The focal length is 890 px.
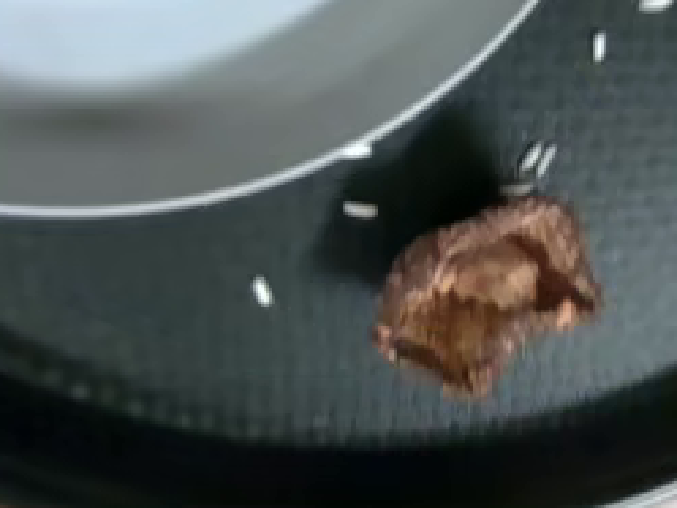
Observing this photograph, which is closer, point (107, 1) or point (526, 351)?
point (107, 1)

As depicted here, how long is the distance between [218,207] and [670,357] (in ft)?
0.367

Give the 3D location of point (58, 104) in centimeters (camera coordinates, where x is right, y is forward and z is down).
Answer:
(-4.8, 17.0, -2.7)

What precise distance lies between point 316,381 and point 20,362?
57 mm

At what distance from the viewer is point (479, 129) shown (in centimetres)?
18.0

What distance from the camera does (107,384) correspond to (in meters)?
0.193

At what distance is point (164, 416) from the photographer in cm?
19.7

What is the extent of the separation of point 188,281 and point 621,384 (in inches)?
4.06

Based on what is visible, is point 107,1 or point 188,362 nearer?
point 107,1

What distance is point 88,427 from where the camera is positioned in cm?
19.4

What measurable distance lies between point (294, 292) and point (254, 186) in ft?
0.098

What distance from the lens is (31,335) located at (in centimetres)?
18.7

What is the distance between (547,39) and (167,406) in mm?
110

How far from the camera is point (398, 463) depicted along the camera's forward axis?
20.7 centimetres

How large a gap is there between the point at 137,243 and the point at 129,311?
0.015m

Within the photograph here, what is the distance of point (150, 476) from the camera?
0.642ft

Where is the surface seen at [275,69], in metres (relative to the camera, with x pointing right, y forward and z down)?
(-0.011, 0.171, -0.034)

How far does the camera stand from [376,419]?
0.204m

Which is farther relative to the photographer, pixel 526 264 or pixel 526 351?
pixel 526 351

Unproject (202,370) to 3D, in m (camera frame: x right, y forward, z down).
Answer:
(-0.027, 0.194, 0.024)

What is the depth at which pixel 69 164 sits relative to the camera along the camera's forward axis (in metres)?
0.172
